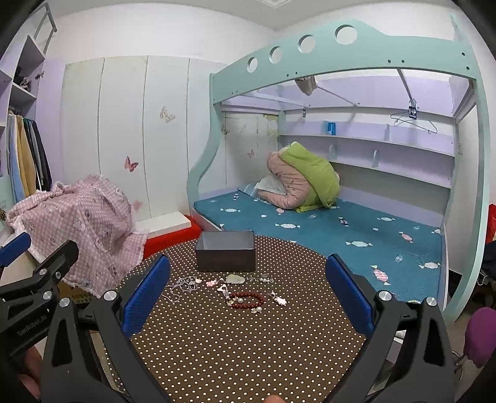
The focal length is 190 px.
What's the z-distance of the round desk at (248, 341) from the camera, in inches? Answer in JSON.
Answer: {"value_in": 10.3}
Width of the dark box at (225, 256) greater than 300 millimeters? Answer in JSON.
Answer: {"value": false}
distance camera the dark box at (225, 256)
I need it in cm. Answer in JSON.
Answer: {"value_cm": 43.5}
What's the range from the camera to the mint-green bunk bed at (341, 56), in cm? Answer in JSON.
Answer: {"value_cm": 60.1}
